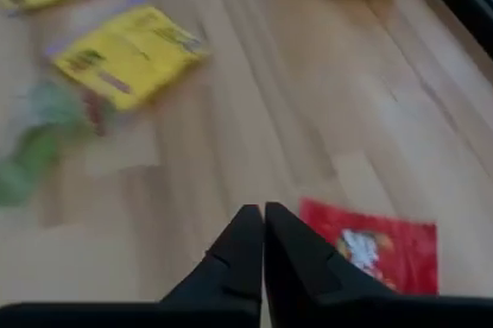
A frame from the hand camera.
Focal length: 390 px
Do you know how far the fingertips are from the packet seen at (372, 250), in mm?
116mm, roughly.
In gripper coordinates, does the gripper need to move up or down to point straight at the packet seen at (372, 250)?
It's down in the gripper's frame.
